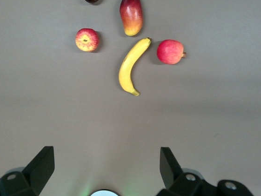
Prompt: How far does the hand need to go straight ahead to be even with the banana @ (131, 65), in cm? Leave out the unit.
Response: 41.9

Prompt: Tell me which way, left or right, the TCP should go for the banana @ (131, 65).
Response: right

